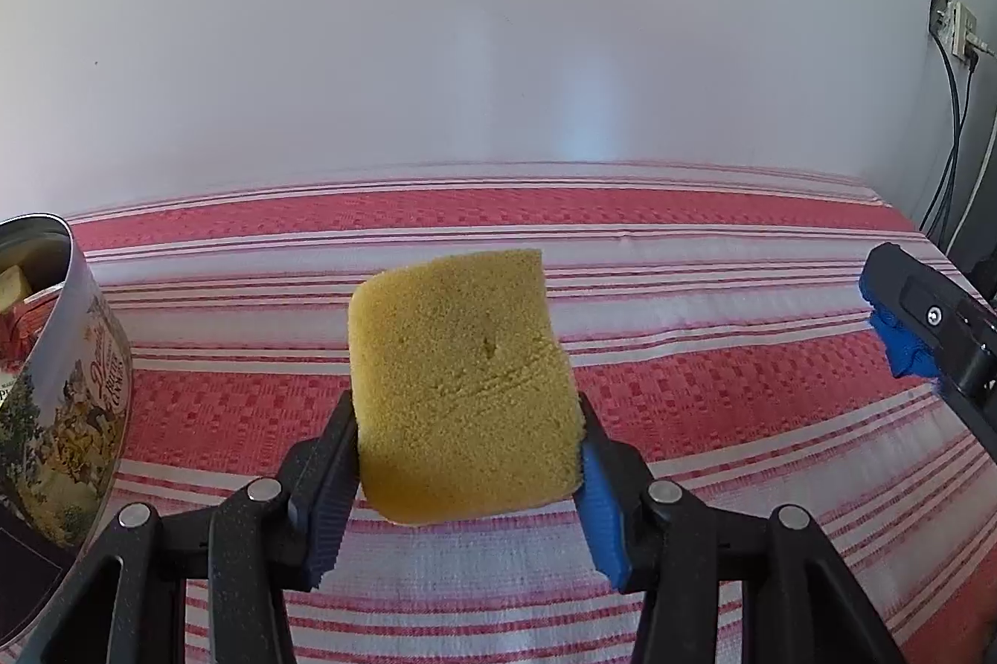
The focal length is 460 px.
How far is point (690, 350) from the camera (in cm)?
20.8
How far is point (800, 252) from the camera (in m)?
0.278
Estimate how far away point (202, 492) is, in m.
0.151
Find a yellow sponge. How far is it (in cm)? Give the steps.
Position in the image: (470, 421)
Opposite edges: (353, 402), (571, 371)
Span in pixels = sqrt((571 - 353)^2 + (402 - 371)^2) = 220 px
Actual span: about 4.9 cm
Distance from the camera = focal length * actual span / span in pixels = 460 * 4.9 / 220 = 10.2 cm
